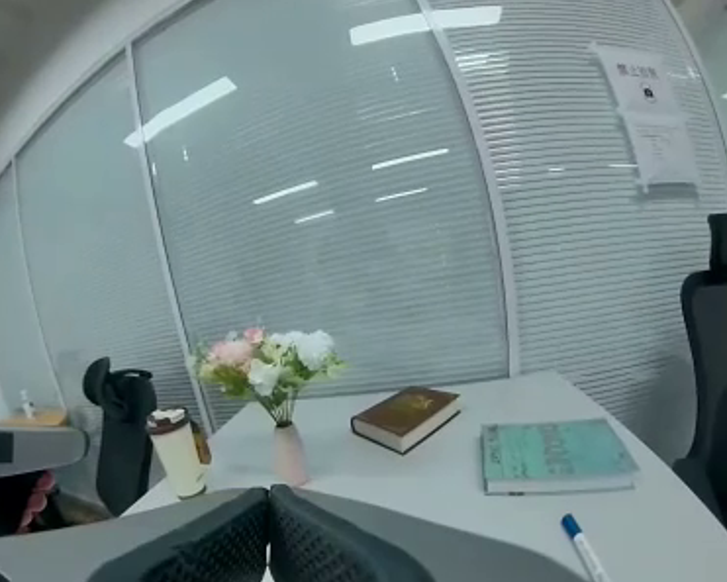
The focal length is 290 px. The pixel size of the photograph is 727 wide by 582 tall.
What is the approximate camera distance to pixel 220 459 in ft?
1.93

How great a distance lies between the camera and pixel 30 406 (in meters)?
0.89

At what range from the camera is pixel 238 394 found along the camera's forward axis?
0.49 m

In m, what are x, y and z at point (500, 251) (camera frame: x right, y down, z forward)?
(0.400, -0.118, 0.888)

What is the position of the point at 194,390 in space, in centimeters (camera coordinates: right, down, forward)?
(-64.1, 38.5, 97.4)

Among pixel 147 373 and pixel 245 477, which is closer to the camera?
pixel 245 477

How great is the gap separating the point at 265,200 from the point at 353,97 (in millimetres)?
435

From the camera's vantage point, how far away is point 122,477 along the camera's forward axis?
54.5 cm

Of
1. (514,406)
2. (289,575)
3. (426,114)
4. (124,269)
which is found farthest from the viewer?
(124,269)

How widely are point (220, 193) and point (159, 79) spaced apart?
0.62m

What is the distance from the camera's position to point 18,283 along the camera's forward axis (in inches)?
40.40

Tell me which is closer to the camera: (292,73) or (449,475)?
(449,475)

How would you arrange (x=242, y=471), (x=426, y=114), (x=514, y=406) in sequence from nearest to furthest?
(x=242, y=471) < (x=514, y=406) < (x=426, y=114)

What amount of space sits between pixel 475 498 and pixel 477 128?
92.5cm

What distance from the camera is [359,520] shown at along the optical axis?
0.08 metres

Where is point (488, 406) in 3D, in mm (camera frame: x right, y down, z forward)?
(335, 283, 743)

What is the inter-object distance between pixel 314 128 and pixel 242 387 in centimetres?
82.2

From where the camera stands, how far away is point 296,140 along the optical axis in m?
0.91

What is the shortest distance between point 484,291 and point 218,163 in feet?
3.13

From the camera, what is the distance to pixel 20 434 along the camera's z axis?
81mm

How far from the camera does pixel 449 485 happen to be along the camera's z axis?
0.47 m

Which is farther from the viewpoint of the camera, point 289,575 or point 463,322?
point 463,322

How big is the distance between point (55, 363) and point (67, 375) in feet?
0.41
